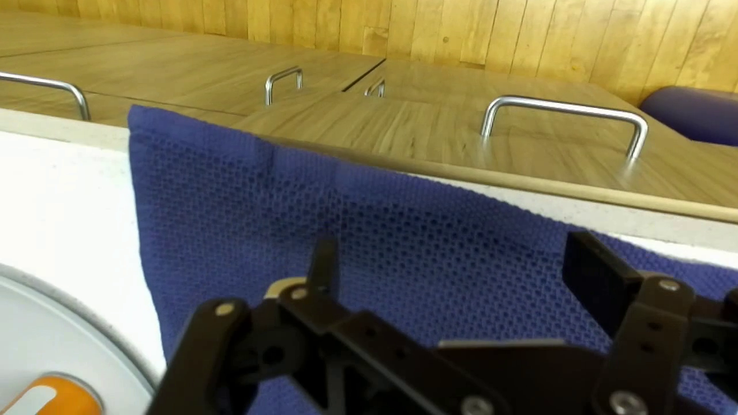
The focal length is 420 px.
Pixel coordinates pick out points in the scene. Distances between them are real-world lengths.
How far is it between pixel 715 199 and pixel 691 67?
0.881m

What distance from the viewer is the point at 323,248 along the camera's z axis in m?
0.144

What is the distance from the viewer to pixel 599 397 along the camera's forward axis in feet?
0.226

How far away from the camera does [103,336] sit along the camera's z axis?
28.1 centimetres

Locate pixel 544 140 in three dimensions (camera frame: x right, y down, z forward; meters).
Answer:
(0.128, -0.049, 0.305)

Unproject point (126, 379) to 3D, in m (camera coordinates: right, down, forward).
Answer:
(-0.172, 0.122, 0.302)

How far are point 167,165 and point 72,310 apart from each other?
0.145 m

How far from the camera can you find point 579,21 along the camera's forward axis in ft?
2.930

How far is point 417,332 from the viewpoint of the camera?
9.37 inches

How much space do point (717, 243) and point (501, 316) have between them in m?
0.103

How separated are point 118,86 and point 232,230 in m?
0.351

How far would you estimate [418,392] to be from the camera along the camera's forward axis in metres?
0.072

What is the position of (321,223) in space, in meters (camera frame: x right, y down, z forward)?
(-0.025, 0.008, 0.218)

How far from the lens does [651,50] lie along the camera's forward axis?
35.14 inches

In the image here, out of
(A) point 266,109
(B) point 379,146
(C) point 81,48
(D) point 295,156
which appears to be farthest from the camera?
(C) point 81,48

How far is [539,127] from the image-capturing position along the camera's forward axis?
0.340 m

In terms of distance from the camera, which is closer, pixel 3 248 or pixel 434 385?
pixel 434 385

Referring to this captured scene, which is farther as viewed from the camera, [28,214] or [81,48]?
[81,48]

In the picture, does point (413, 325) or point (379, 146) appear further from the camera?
point (379, 146)

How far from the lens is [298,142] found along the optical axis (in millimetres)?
256

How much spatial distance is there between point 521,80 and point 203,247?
744mm

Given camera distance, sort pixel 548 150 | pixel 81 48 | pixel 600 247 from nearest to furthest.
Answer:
1. pixel 600 247
2. pixel 548 150
3. pixel 81 48

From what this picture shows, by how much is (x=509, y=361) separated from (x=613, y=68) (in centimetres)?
103.1
